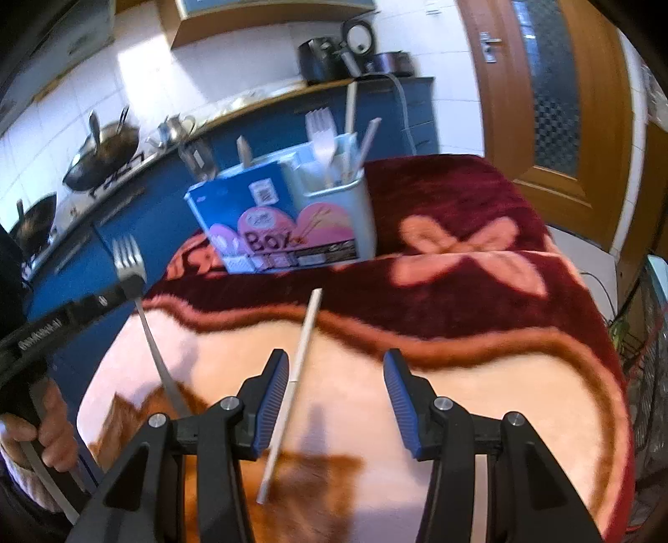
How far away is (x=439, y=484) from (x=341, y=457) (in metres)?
0.096

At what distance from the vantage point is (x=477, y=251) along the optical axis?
9.39 inches

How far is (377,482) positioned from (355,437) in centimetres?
3.1

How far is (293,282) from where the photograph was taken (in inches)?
9.86

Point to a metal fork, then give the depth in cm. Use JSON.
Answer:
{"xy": [131, 263], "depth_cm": 15.1}

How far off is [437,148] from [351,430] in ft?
5.158

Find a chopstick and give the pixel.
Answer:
(292, 389)

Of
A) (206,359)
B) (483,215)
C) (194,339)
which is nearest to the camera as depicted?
(206,359)

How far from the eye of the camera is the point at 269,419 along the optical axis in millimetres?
81

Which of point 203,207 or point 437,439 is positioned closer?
point 437,439

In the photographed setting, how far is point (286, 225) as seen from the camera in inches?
9.05

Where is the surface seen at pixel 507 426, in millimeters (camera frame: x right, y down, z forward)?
(56, 44, 60)

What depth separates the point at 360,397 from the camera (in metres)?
0.150

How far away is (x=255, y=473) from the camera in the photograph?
0.411 ft

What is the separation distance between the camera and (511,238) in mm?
229

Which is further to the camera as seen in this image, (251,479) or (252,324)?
(252,324)

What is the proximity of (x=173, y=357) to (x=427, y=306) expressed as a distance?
0.246 meters

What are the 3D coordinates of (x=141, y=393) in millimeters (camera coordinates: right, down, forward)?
(-202, 108, 194)

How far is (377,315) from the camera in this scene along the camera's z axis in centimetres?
19.4
